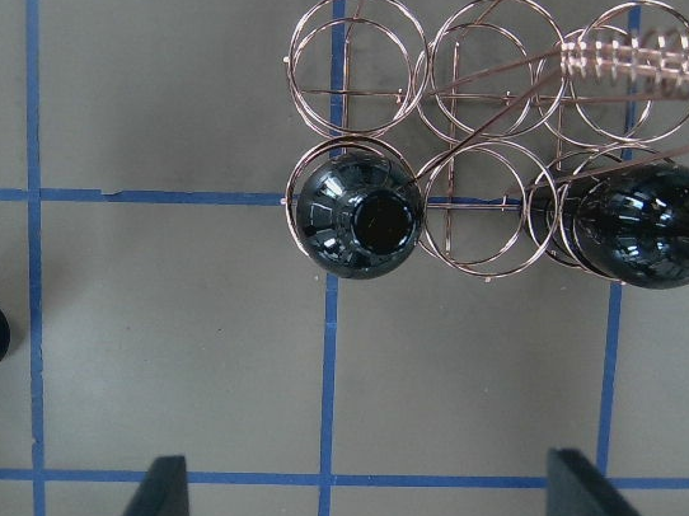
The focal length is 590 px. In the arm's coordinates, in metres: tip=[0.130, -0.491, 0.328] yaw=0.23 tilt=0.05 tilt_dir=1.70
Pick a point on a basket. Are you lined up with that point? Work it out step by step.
Basket: at (642, 60)
Going straight down, the gripper lands at: (333, 300)
Gap right in the picture ≈ 0.078 m
Gap up in the picture ≈ 0.109 m
Picture right, in the arm's axes = (cos(yaw), sin(yaw)) = (cos(0.23), sin(0.23)) = (0.974, 0.228)
Picture up, in the arm's axes = (-sin(yaw), cos(yaw)) = (-0.228, 0.974)
Move = gap right × picture right + gap up × picture up = 0.078 × (0.974, 0.228) + 0.109 × (-0.228, 0.974) = (0.051, 0.124) m
New position = tip + move = (0.130, -0.491) + (0.051, 0.124) = (0.181, -0.367) m
Distance to move = √(0.051² + 0.124²) = 0.134 m
Lined up (within 0.02 m)? 0.134 ≥ 0.02, so no
